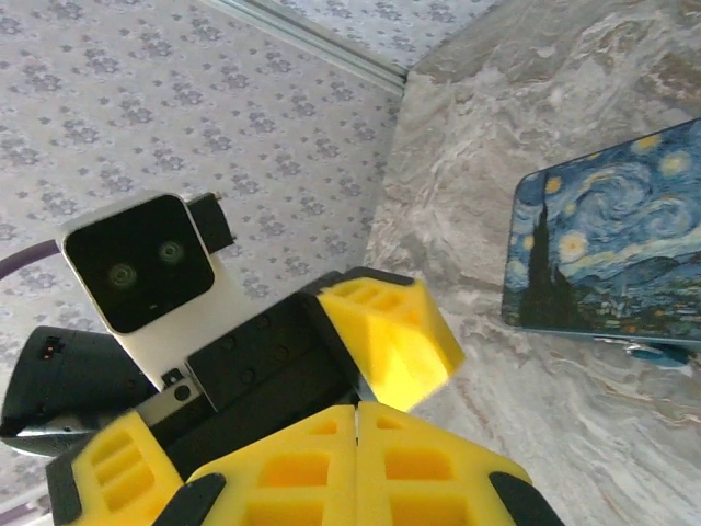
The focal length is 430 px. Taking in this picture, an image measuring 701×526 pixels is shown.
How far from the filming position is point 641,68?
0.365 meters

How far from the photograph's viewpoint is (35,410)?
0.665 ft

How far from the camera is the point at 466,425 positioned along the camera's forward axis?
450mm

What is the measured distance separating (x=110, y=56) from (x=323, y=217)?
0.422 m

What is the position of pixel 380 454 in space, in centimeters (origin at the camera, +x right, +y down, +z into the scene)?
(0.5, 3.1, 7.0)

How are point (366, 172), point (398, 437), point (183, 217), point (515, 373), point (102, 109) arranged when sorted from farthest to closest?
point (366, 172) → point (102, 109) → point (515, 373) → point (183, 217) → point (398, 437)

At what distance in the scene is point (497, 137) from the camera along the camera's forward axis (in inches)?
20.28

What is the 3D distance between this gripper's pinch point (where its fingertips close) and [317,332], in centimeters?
6.7

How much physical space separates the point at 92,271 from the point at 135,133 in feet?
2.069

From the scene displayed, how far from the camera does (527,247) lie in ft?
1.100

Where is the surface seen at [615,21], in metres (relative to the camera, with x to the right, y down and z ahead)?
(0.249, -0.228, 0.401)

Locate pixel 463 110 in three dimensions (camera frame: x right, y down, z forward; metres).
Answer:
(0.155, -0.213, 0.596)

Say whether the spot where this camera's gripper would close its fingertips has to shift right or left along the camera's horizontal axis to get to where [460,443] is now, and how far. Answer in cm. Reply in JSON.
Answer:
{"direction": "right", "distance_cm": 1.7}

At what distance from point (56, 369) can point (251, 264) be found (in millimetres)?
531

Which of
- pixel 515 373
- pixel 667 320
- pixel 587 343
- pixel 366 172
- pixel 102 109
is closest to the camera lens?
pixel 667 320

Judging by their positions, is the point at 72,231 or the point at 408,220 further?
the point at 408,220

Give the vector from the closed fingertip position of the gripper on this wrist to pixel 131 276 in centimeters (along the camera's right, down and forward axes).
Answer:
(-7.2, -3.1, 4.3)

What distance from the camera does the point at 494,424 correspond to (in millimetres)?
416

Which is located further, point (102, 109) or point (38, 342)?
point (102, 109)

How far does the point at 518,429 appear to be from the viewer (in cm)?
39.0

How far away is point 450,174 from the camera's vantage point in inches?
23.02

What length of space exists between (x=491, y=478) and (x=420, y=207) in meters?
0.593

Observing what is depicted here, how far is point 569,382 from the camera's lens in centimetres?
35.6

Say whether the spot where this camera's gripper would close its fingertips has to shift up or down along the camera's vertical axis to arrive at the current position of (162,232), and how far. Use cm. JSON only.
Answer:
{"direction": "up", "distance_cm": 4.6}

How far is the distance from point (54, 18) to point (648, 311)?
808mm

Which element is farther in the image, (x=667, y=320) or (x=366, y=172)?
(x=366, y=172)

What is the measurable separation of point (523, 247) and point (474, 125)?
28.2 centimetres
